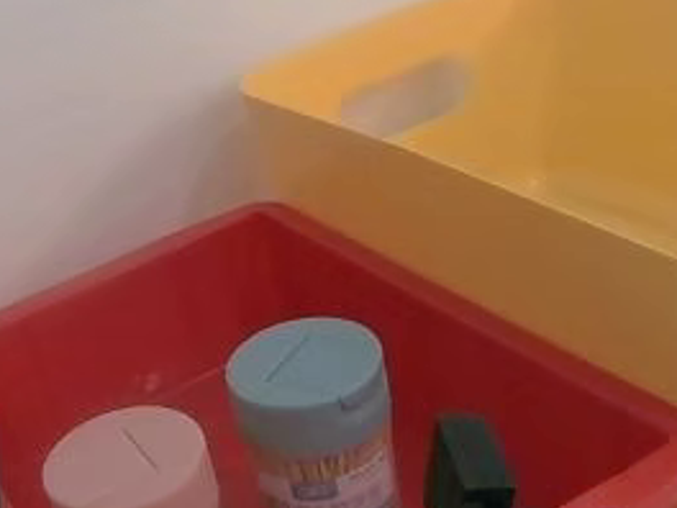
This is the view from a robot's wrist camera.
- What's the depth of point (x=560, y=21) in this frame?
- approx. 0.587 meters
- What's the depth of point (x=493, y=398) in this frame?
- approx. 0.382 meters
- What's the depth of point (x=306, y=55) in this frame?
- approx. 0.525 meters
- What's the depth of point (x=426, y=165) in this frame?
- approx. 0.386 meters
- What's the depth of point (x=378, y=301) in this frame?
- approx. 0.428 meters
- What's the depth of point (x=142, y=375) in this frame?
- approx. 0.471 meters
